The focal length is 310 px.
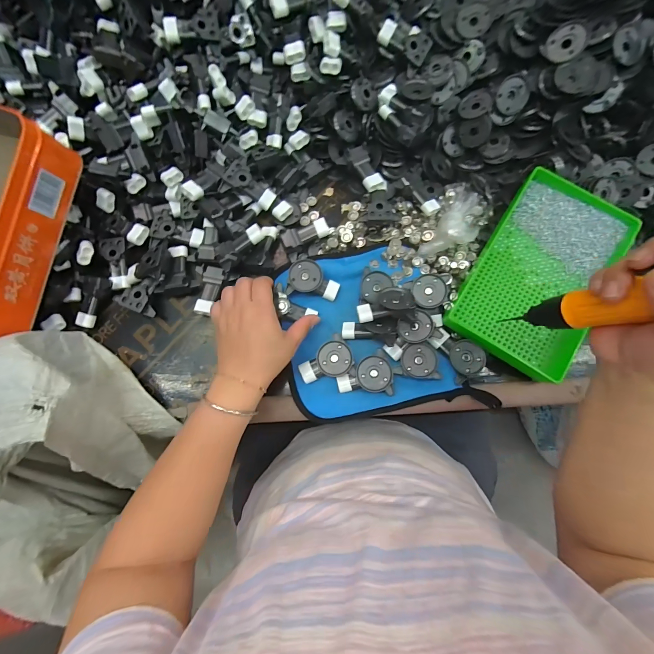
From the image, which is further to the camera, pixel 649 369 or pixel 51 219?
pixel 51 219

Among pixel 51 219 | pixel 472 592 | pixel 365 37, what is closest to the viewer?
pixel 472 592

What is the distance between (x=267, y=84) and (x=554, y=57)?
1.195ft

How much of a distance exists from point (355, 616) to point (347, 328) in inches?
10.31

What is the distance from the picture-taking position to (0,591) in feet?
1.555

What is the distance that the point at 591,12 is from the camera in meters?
0.371

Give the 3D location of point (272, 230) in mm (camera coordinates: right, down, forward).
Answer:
(-74, -131, 418)

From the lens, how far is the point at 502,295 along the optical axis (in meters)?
0.400

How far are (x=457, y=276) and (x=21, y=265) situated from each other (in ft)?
1.682

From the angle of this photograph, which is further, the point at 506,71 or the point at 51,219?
the point at 506,71

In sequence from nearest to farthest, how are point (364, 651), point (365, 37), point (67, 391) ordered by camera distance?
1. point (364, 651)
2. point (67, 391)
3. point (365, 37)

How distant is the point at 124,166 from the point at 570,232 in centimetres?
58.7

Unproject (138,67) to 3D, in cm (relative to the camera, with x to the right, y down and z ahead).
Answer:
(-23.1, -31.8, 37.8)

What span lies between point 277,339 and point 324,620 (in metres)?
0.222

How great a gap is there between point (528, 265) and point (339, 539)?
39.1 centimetres

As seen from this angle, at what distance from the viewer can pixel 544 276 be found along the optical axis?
0.402 meters

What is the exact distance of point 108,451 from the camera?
357mm

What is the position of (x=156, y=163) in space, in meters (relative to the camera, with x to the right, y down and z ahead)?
(-0.229, -0.219, 0.414)

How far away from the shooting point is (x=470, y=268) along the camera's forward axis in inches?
16.42

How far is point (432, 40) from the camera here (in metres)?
0.391

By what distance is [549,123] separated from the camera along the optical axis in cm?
40.7

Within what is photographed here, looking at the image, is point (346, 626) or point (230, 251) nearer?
point (346, 626)

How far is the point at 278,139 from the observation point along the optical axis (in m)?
0.421
